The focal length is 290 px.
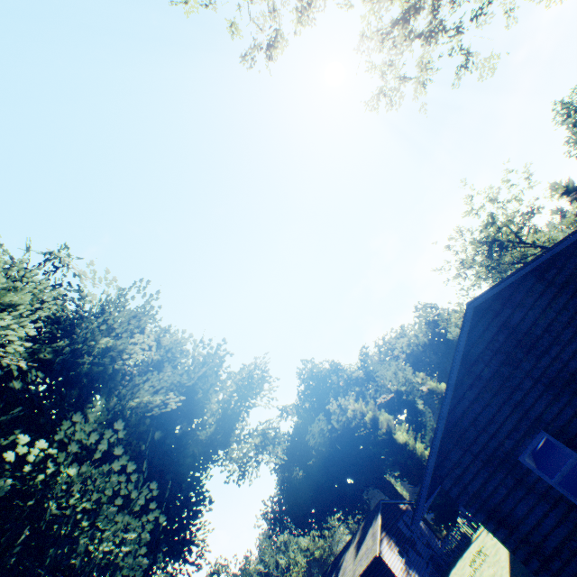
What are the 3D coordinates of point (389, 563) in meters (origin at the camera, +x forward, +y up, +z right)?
(22.84, -21.81, 8.03)

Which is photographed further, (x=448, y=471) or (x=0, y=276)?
(x=0, y=276)

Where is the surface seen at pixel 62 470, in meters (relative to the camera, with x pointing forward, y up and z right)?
(12.73, -8.02, -9.97)

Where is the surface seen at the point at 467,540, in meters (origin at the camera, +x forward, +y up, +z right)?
(24.48, -21.39, 15.19)

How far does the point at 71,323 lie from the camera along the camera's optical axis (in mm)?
21516

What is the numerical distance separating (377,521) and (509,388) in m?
25.0

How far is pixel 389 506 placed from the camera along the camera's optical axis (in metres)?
29.5

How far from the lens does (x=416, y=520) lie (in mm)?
8469

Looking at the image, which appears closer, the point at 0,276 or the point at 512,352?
the point at 512,352

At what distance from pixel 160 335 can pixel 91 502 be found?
16.9 meters

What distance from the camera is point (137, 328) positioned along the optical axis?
73.9 feet

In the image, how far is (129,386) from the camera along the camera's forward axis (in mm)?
20469

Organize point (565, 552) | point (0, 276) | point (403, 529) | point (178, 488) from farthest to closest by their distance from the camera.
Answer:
point (403, 529) > point (178, 488) > point (0, 276) > point (565, 552)

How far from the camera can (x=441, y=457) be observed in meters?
8.92

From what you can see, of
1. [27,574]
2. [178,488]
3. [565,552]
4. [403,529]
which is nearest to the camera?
[565,552]

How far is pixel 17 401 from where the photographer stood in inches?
691

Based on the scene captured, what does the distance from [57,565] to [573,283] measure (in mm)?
23641

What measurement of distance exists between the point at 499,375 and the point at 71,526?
17851mm

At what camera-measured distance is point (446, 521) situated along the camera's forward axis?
91.6 feet

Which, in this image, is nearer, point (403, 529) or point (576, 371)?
point (576, 371)

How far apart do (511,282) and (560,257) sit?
1512 mm

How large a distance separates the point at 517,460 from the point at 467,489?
1.63m

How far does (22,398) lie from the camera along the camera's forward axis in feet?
53.9
